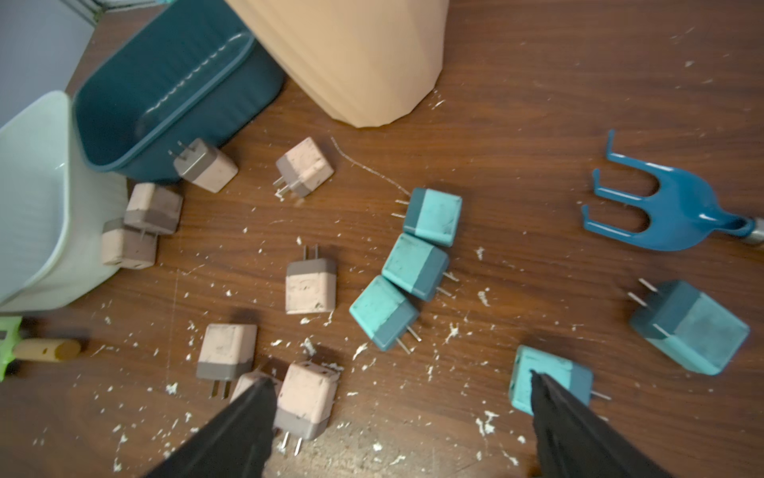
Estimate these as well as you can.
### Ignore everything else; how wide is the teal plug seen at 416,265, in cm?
4.8 centimeters.

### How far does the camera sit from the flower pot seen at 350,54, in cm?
20.7 centimeters.

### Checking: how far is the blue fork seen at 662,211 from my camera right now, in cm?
21.6 centimeters.

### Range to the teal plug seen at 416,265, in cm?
22.6 centimeters.

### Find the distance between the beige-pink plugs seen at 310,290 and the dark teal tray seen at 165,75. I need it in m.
0.388 meters.

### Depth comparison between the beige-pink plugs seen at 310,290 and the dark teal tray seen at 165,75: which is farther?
The dark teal tray.

